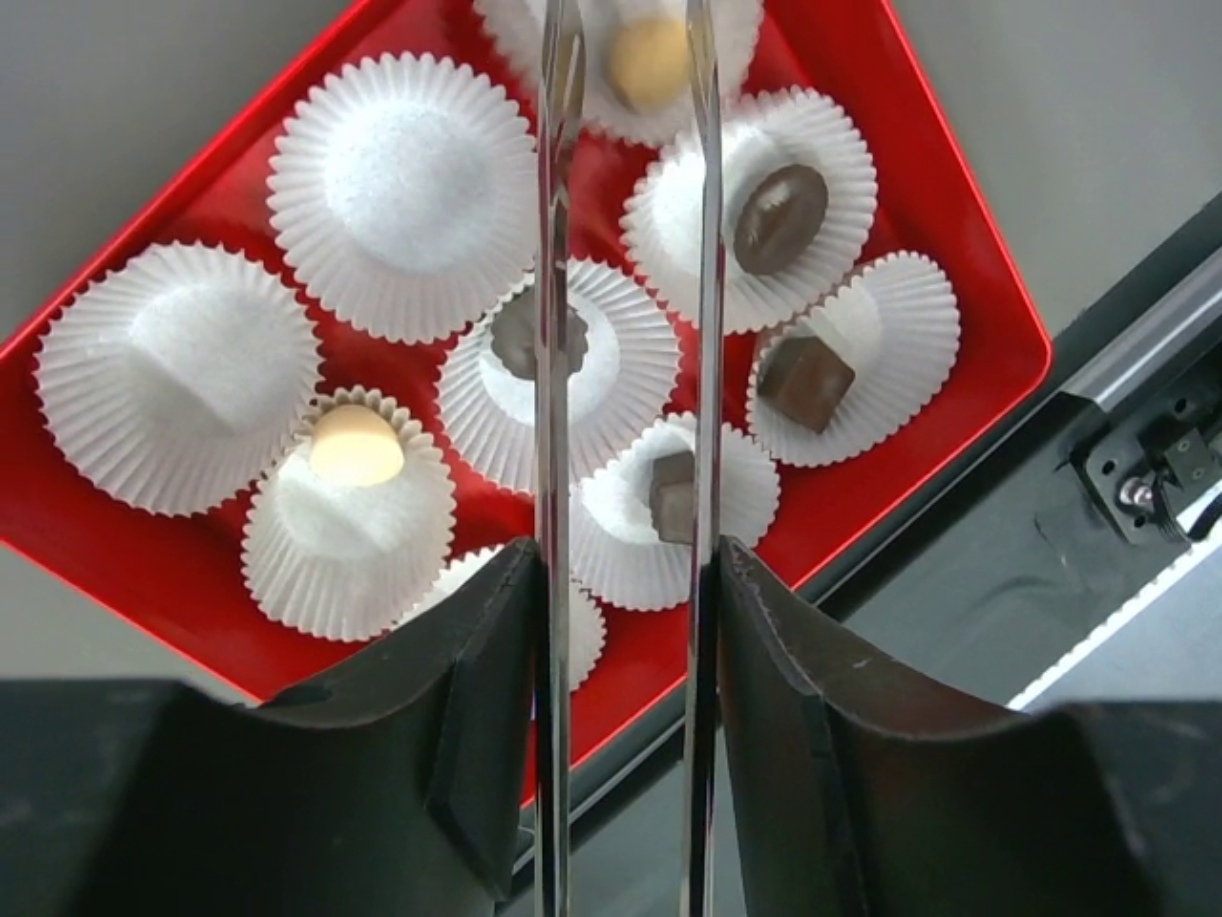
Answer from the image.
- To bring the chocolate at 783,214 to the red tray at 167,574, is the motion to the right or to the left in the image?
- left
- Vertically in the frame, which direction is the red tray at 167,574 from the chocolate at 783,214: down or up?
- down
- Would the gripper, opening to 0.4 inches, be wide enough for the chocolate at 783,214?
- nope
